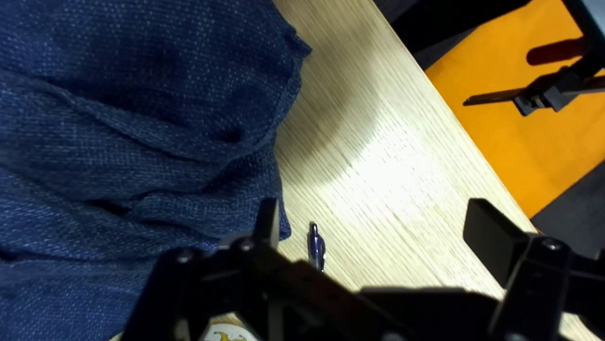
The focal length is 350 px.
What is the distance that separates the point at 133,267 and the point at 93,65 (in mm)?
143

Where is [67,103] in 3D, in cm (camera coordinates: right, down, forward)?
(-13.6, -3.9, 19.9)

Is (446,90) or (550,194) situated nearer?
(446,90)

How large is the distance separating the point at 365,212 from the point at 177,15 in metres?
0.224

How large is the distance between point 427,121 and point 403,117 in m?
0.023

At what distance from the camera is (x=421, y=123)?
31.7cm

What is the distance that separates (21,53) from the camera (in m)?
0.202

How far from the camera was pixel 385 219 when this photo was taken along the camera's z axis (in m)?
0.331

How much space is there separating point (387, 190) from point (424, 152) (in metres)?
0.048

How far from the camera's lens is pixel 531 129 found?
1.063 metres

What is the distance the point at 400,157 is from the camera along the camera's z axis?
321 millimetres

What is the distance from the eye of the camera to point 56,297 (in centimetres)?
28.4

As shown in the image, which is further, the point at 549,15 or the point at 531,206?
the point at 531,206

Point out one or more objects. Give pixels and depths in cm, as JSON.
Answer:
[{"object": "black pen", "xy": [316, 247], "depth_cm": 32.4}]

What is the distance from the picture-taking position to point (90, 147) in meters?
0.203

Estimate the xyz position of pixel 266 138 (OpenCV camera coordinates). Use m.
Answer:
(-0.026, -0.022, 0.232)

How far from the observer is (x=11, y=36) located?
0.659 ft

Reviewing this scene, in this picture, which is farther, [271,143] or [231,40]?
[271,143]
